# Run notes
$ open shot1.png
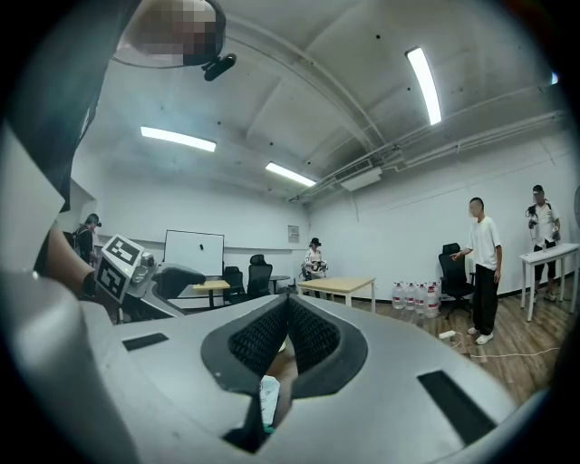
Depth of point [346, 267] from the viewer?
3.50 m

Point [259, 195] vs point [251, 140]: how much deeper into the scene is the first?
1.41 m

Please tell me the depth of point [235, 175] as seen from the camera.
3.15 m

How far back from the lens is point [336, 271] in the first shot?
3.73 m

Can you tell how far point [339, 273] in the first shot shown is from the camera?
3.66 m

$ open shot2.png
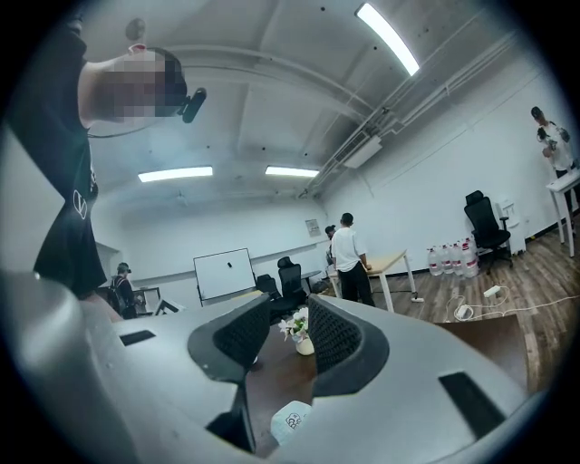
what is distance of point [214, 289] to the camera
2.54 m

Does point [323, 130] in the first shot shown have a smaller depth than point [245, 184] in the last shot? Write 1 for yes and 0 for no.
1

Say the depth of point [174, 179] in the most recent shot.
2.44 m

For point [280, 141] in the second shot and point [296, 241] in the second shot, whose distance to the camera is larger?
point [296, 241] in the second shot

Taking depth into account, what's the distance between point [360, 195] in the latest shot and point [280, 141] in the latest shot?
2.44 m

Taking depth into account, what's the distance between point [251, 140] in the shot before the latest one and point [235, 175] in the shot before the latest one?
1.02 m

